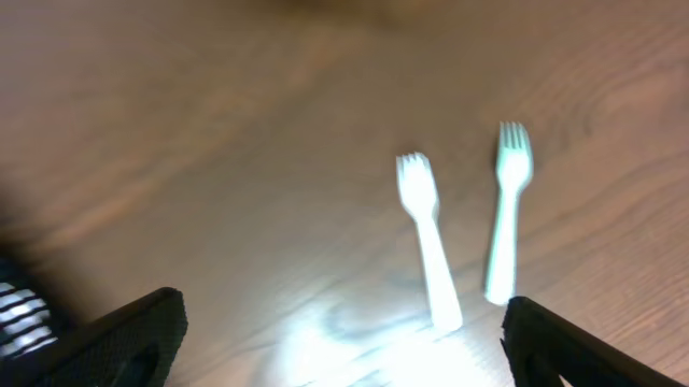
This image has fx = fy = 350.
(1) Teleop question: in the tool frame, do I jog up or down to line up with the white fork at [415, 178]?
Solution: down
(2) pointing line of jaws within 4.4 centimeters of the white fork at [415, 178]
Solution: no
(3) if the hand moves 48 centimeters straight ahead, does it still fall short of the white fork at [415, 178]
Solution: no
